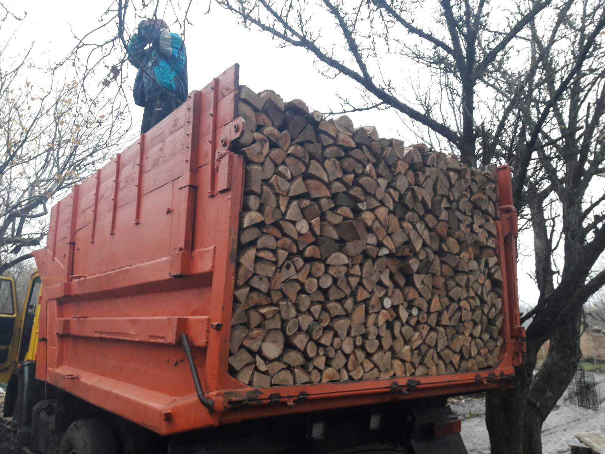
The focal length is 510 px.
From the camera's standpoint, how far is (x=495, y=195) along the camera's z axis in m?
4.27

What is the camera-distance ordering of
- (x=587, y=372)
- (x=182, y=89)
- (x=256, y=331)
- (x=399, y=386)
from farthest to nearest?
(x=587, y=372) > (x=182, y=89) > (x=399, y=386) > (x=256, y=331)

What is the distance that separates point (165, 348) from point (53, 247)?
3.00 m

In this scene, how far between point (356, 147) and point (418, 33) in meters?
3.40

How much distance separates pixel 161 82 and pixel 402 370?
3.70 metres

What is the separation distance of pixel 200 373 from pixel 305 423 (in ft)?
2.66

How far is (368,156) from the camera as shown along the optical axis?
3326mm

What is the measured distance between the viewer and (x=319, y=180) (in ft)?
9.90

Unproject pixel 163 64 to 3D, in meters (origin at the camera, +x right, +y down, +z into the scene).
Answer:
(-1.48, -1.74, 5.46)

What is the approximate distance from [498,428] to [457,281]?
2.27 metres

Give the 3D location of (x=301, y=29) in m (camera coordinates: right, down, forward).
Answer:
(-0.01, -2.24, 5.78)

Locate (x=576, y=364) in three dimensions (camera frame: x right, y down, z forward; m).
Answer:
(2.94, 1.47, 5.47)

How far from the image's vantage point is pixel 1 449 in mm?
6105

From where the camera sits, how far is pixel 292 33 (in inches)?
229

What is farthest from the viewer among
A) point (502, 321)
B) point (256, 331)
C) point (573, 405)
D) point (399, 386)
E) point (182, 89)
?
point (573, 405)

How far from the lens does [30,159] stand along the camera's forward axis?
11742mm

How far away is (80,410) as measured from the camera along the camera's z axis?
4.27 metres

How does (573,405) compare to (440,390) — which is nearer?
(440,390)

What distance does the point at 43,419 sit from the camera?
4.73 metres

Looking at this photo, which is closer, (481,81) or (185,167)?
(185,167)

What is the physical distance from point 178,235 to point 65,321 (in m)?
2.35

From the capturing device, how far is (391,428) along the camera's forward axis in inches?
139

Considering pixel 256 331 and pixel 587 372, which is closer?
pixel 256 331
